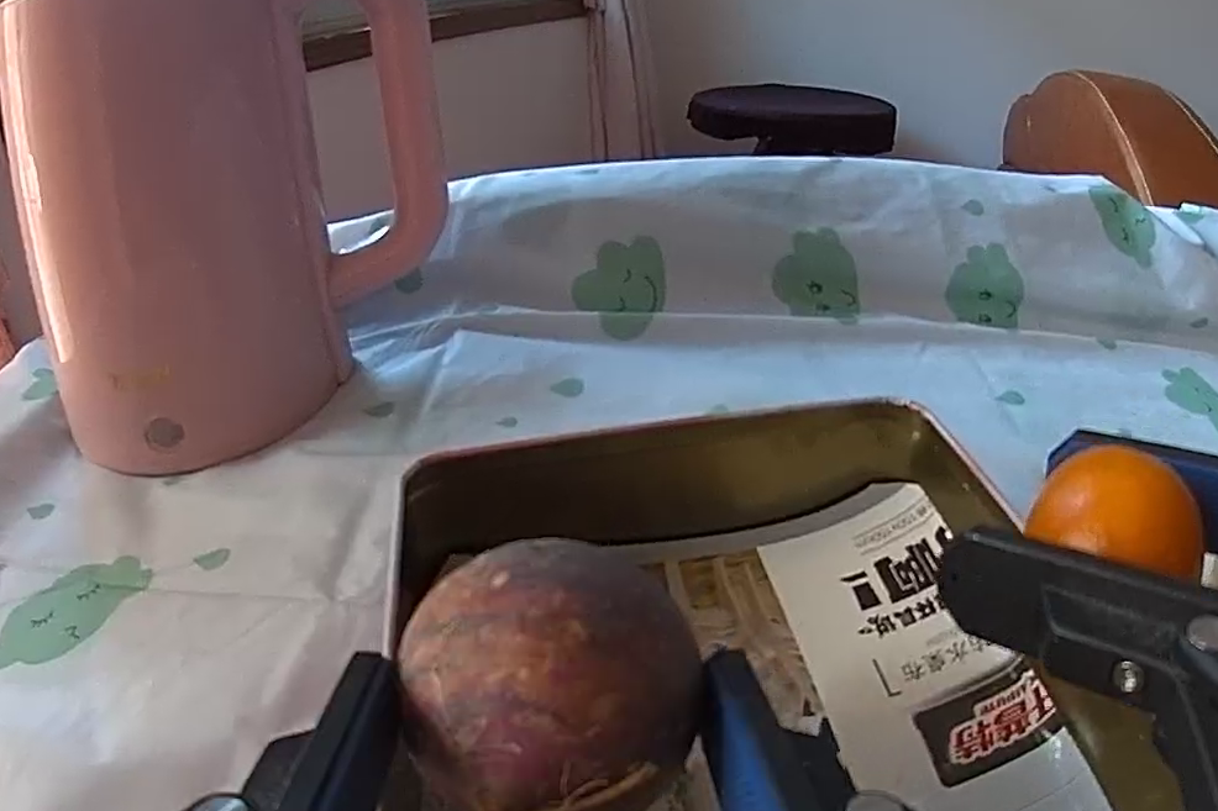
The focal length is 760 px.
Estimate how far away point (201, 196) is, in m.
0.246
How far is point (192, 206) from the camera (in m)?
0.245
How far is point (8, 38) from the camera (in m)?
0.189
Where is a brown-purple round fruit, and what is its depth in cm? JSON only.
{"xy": [549, 684], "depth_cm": 9.7}
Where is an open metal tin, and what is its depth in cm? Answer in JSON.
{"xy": [630, 453], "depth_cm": 20.6}
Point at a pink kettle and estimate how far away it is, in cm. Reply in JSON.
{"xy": [187, 188], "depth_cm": 24.1}
